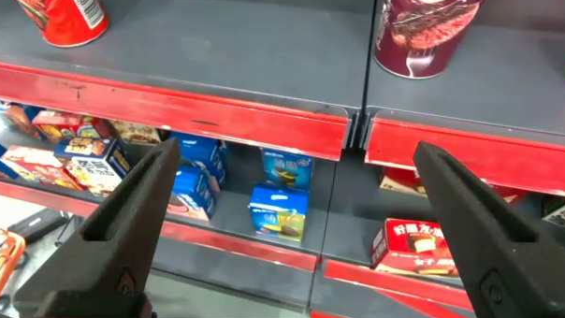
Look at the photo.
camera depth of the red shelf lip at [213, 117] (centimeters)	26.2
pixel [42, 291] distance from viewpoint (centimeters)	6.2
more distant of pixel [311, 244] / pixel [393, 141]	pixel [311, 244]
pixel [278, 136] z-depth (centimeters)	25.9
